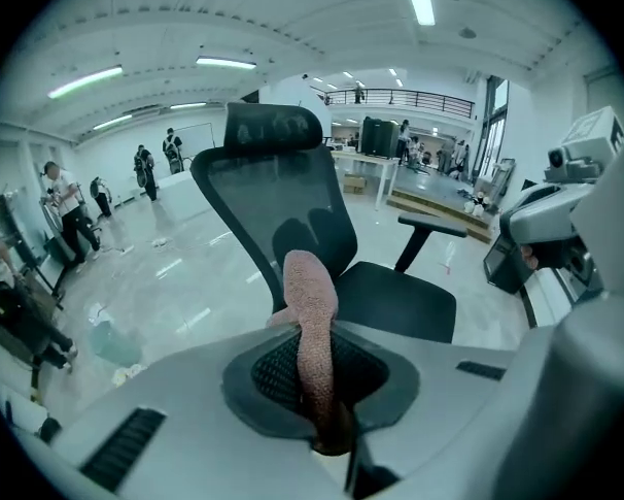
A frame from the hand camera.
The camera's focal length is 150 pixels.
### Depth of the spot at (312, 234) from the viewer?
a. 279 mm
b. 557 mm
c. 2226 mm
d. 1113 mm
b. 557 mm

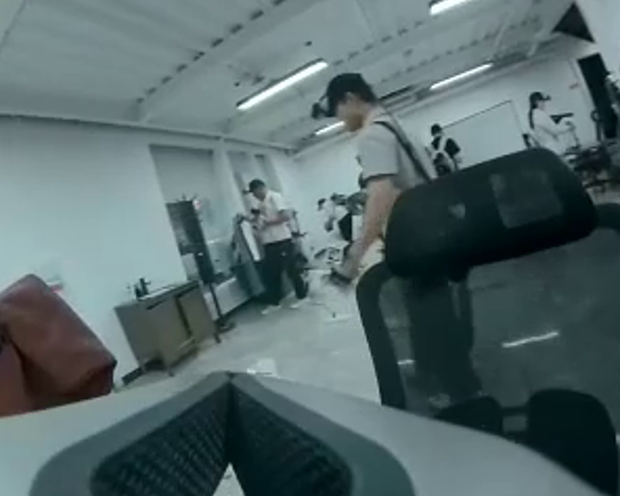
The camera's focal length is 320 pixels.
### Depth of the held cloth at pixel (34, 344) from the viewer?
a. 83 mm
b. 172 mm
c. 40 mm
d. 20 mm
b. 172 mm

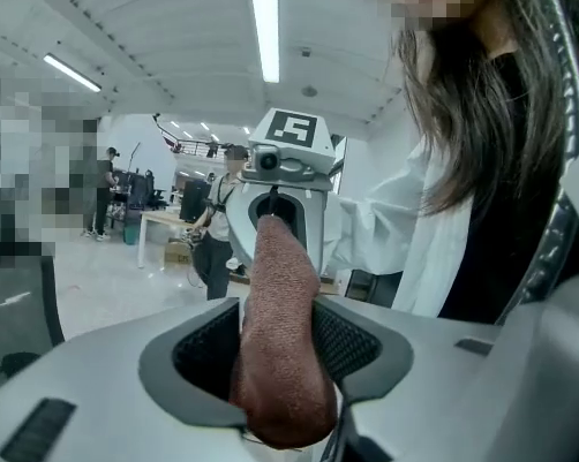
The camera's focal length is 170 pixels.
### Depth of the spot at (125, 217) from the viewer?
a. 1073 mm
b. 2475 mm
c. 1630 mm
b. 2475 mm

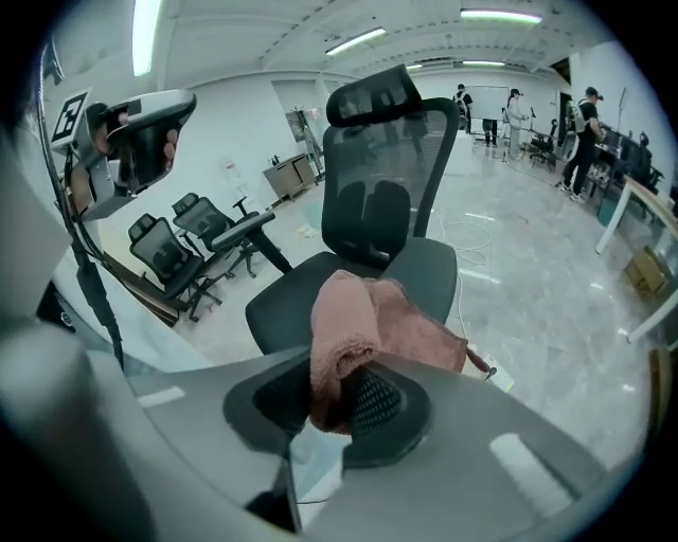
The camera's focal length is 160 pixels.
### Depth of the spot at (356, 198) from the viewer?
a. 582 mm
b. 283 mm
a. 582 mm

